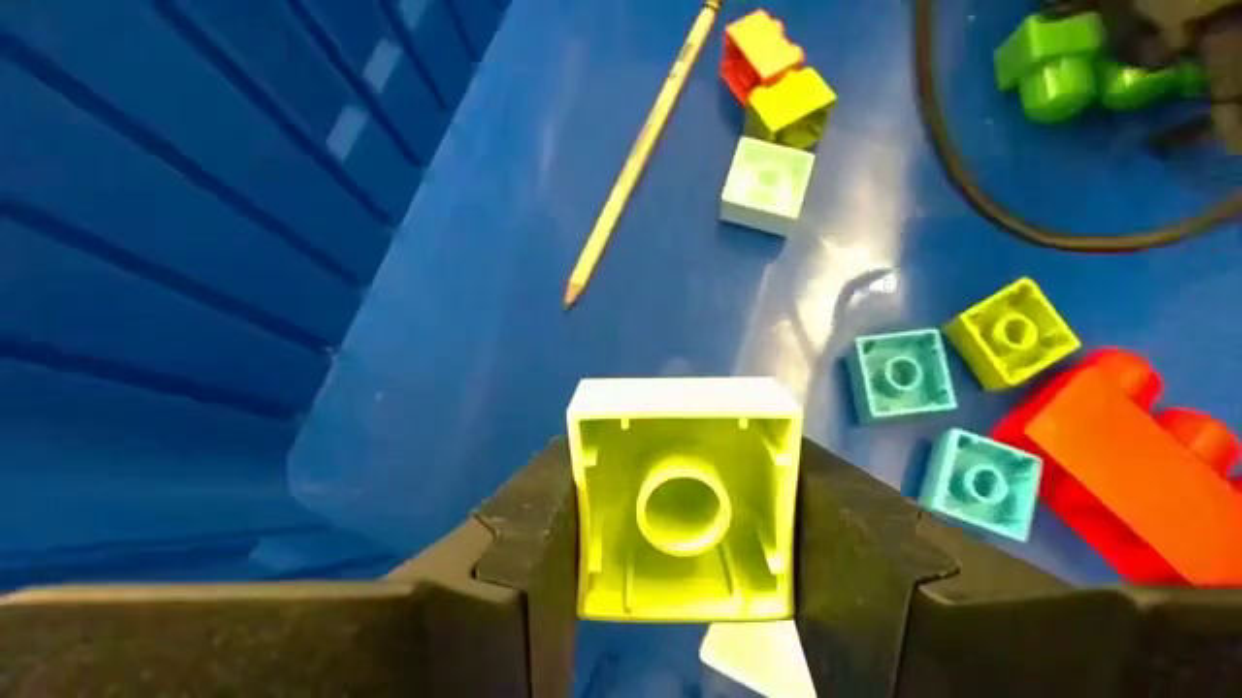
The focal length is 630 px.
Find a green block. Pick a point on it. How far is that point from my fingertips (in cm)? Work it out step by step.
Where the fingertips would meet: pixel (683, 464), depth ≈ 11.0 cm
Green block: pixel (769, 171), depth ≈ 25.9 cm
Forward = object depth − fingertip depth = 25.9 − 11.0 = 14.9 cm
Right of the fingertips ≈ 4.9 cm
Down from the fingertips ≈ -9.5 cm
Straight-line distance = √(forward² + right² + down²) = √(14.9² + 4.9² + (-9.5)²) = 18.3 cm
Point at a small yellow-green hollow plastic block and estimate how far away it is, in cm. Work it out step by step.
Position in the image: (684, 443)
Opposite edges: (684, 379), (684, 621)
Size in pixels = 621 − 379 = 242 px
Actual size ≈ 3.3 cm
Distance from the camera = focal length × actual size / size in pixels = 630 × 3.3 / 242 = 8.6 cm
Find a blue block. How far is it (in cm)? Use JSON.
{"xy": [980, 485], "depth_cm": 23.3}
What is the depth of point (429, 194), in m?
0.286
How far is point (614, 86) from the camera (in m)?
0.295
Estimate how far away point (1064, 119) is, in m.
0.276
